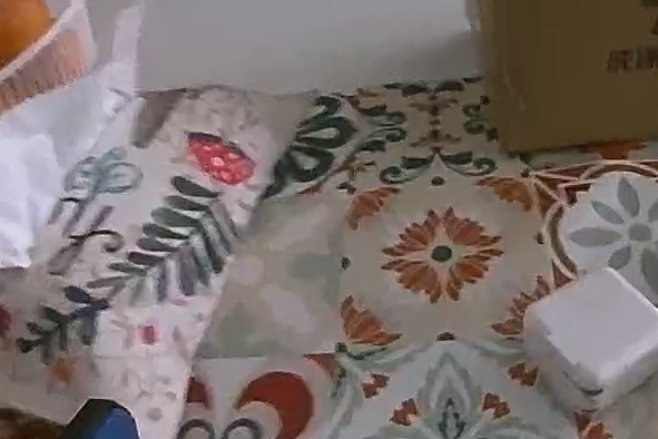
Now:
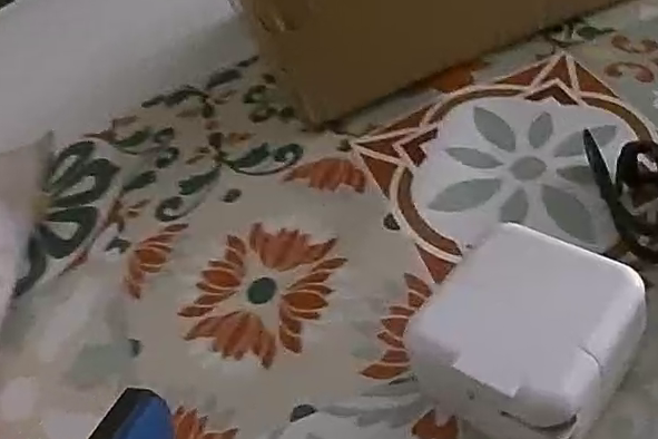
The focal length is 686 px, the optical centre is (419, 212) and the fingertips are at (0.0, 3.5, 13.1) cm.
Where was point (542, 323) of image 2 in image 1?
[603, 333]
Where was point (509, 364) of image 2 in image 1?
[577, 348]
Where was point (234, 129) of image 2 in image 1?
[450, 132]
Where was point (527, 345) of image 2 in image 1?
[590, 341]
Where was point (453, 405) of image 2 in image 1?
[538, 361]
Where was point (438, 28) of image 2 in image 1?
[616, 112]
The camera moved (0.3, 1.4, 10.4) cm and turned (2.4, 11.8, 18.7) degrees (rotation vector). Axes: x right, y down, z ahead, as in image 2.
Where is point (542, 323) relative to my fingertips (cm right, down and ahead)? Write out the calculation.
Same point in image 1: (603, 333)
Lens distortion: too large to triangulate
Depth ≈ 14.5 cm
Right of the camera = (x - centre x) × depth / focal length = (542 - 419) × 14.5 / 686 = 2.6 cm
Down from the camera = (y - centre y) × depth / focal length = (323 - 212) × 14.5 / 686 = 2.3 cm
Offset = (right, down, depth) - fingertips = (2.6, 2.3, 14.5) - (0.0, 3.5, 13.1) = (2.6, -1.2, 1.4) cm
Between the fingers? no
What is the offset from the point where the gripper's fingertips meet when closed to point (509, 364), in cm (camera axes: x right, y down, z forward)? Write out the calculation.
Same point in image 1: (577, 348)
Lens distortion: too large to triangulate
Depth ≈ 13.9 cm
Right of the camera = (x - centre x) × depth / focal length = (509 - 419) × 13.9 / 686 = 1.8 cm
Down from the camera = (y - centre y) × depth / focal length = (364 - 212) × 13.9 / 686 = 3.1 cm
Offset = (right, down, depth) - fingertips = (1.8, 3.1, 13.9) - (0.0, 3.5, 13.1) = (1.8, -0.4, 0.8) cm
Between the fingers? maybe
